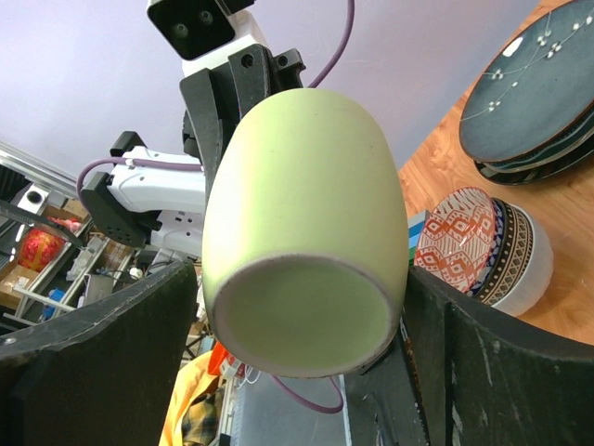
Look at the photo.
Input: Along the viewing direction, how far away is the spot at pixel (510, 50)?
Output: around 51.6 cm
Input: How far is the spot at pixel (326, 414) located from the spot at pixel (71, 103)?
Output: around 71.4 cm
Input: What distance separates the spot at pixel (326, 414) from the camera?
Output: around 59.0 cm
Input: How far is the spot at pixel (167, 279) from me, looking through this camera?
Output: around 12.4 cm
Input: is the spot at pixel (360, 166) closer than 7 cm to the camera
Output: no
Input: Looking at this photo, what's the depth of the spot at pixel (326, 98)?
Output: around 15.6 cm
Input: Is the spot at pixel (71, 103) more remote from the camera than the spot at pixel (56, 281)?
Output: no
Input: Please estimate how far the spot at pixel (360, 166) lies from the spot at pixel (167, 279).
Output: around 7.0 cm
